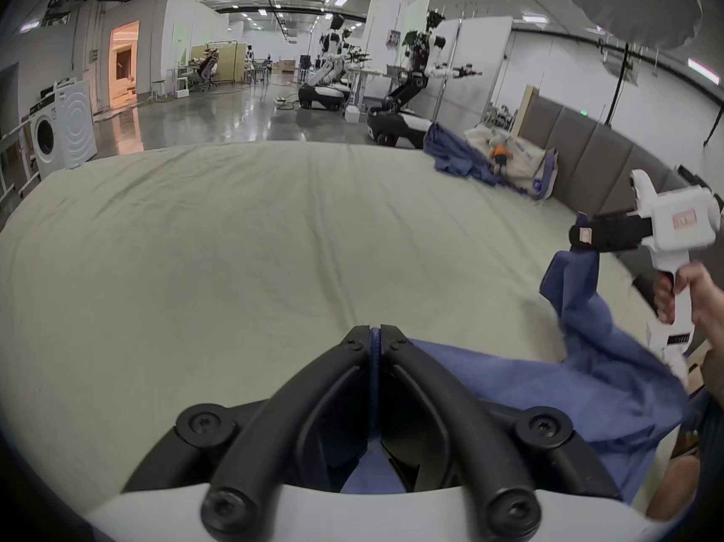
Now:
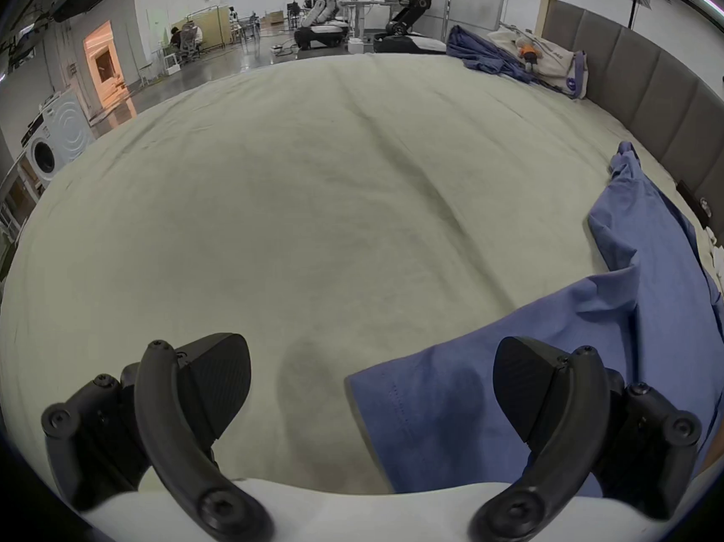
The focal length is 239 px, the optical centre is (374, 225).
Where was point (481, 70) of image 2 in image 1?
[449, 173]
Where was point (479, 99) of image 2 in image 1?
[431, 214]
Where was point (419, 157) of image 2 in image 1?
[348, 285]
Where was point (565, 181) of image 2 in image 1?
[483, 309]
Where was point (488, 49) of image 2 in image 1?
[461, 149]
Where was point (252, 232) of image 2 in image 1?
[209, 330]
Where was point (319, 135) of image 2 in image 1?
[274, 248]
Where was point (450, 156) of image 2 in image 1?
[374, 287]
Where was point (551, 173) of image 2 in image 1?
[469, 302]
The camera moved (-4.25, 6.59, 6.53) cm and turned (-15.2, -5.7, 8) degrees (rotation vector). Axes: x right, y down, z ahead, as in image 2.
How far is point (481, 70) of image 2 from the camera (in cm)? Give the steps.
Match in image 1: (449, 173)
Lens distortion: too large to triangulate
Depth by eye ≈ 52.5 cm
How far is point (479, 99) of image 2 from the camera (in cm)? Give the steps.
Match in image 1: (431, 214)
Lens distortion: too large to triangulate
Depth by eye ≈ 35.8 cm
